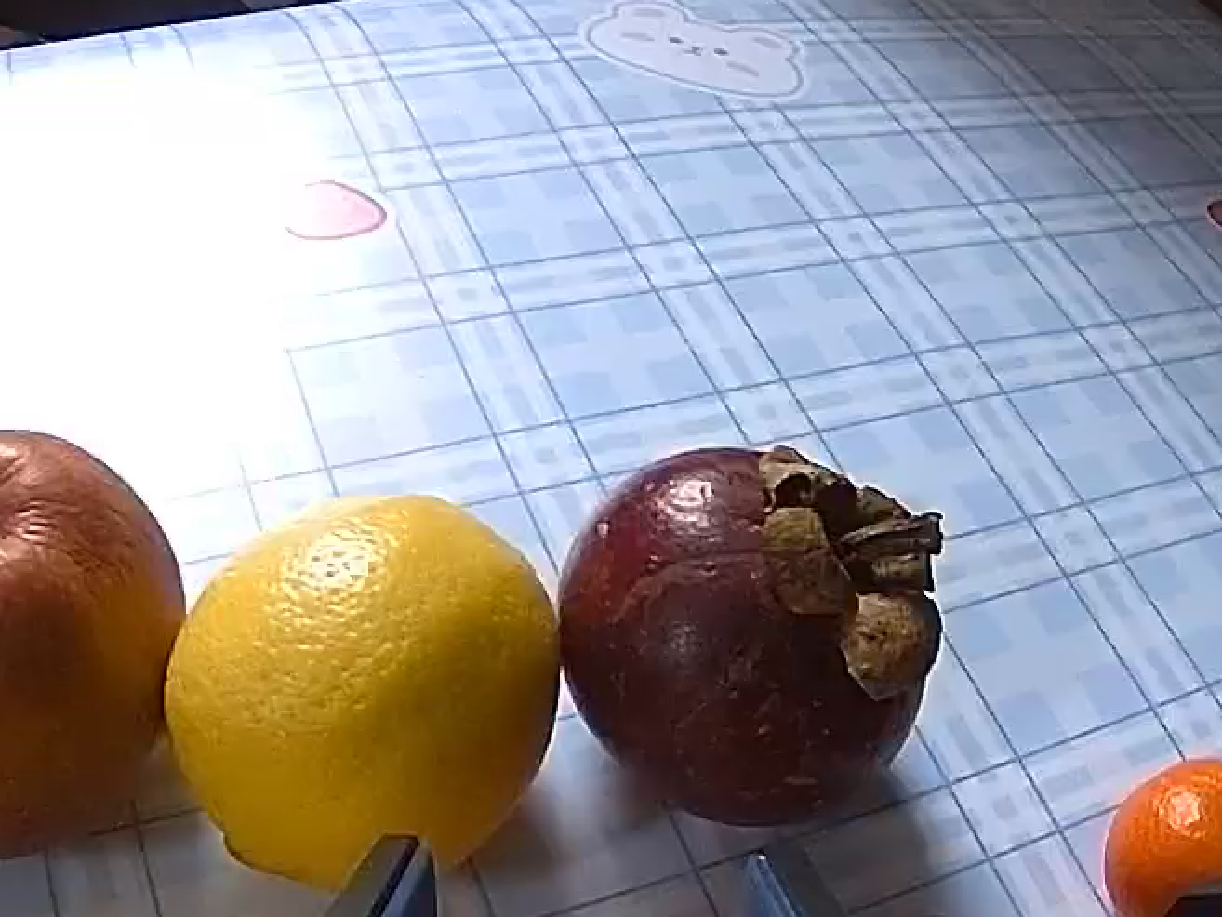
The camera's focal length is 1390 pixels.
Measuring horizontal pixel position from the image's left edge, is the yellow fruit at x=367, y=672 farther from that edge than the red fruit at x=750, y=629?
No
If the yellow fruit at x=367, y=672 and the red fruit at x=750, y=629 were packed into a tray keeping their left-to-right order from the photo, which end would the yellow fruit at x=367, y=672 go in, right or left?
Left
